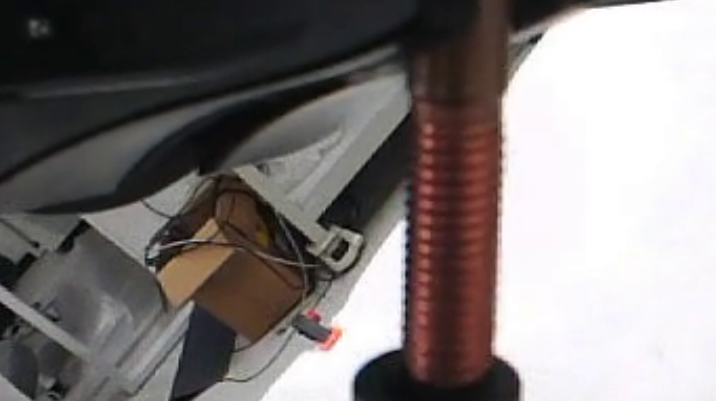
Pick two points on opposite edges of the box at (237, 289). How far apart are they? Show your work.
Physical size ≈ 43.3 cm
Endpoints: (187, 211), (266, 335)
Apparent size = √((266 − 187)² + (335 − 211)²) = 147 px
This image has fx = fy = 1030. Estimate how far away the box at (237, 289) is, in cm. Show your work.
Depth = focal length × physical size ÷ apparent size = 1030 × 43.3 ÷ 147 = 303.4 cm
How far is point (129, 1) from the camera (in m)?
0.12
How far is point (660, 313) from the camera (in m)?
0.49
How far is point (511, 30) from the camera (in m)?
0.10
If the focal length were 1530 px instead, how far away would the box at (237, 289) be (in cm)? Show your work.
Depth = focal length × physical size ÷ apparent size = 1530 × 43.3 ÷ 147 = 450.7 cm
